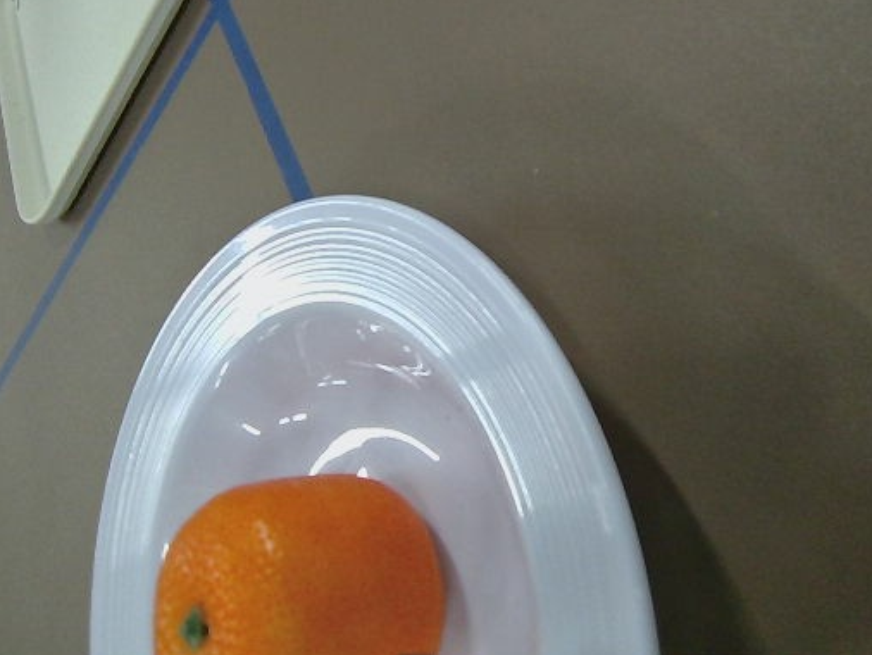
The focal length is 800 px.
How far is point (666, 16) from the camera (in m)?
0.197
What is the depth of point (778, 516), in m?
0.161
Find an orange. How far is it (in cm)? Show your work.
Location: (297, 576)
Edges: (159, 577), (440, 577)
Size in the image = 440 - 159 = 281 px
True size ≈ 6.5 cm
Distance from the camera = focal length * true size / size in the image = 800 * 6.5 / 281 = 18.5 cm
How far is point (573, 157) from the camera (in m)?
0.210
